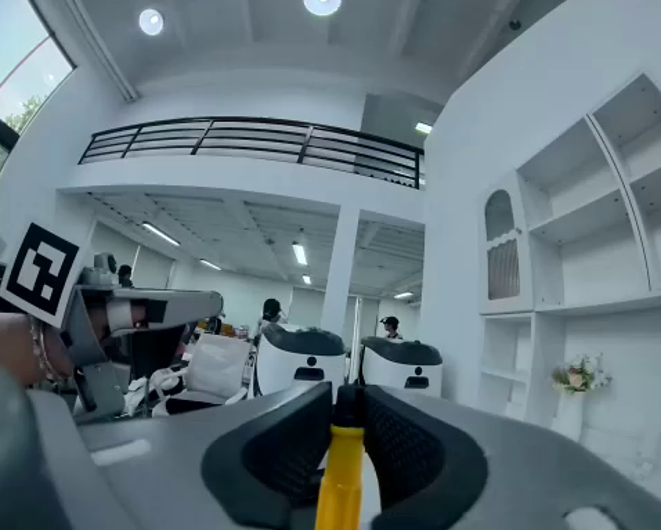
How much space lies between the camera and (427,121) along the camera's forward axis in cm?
321.9

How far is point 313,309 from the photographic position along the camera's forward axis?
6074mm

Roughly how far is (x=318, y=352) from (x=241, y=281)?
5766 mm

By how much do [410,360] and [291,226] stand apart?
2684 millimetres

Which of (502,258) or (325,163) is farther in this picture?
(325,163)

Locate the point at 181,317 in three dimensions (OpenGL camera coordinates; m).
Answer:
(-0.133, -0.044, -0.164)

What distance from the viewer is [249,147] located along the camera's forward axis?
2.436 m

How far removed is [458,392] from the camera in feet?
3.491

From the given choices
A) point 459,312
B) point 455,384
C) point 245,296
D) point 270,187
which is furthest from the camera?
point 245,296

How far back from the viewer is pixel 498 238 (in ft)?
2.517

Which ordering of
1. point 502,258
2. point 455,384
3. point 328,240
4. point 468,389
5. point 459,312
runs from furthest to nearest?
point 328,240 → point 459,312 → point 455,384 → point 468,389 → point 502,258

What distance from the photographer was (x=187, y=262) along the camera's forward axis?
6.119 meters

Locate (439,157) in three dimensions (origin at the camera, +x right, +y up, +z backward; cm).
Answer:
(115.4, 120.2, -198.9)

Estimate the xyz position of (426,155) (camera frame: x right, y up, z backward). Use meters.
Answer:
(1.208, 1.437, -2.396)

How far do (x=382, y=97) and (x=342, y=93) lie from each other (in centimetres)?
68.5

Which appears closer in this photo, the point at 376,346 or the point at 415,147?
the point at 376,346

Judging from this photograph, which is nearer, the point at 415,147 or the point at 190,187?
the point at 190,187

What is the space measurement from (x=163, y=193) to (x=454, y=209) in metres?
3.244

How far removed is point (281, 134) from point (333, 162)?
31.61 inches

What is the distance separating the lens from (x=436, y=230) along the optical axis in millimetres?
1868

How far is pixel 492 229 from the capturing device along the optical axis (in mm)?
812

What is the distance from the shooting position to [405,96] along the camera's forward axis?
2.890 metres

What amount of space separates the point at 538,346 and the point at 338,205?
197.0 centimetres
